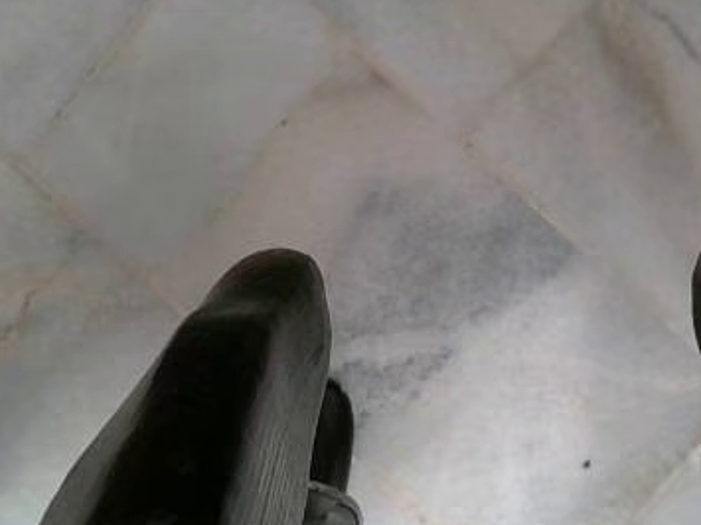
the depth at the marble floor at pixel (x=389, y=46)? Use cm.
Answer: 65.9 centimetres
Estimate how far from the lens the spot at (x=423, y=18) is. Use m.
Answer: 0.660 metres
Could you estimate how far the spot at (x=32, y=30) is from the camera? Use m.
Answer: 0.661 metres
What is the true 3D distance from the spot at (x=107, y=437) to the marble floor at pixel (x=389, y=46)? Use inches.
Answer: 24.6 inches
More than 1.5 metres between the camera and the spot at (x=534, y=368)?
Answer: no
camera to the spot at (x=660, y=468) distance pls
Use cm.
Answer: 64.2 centimetres
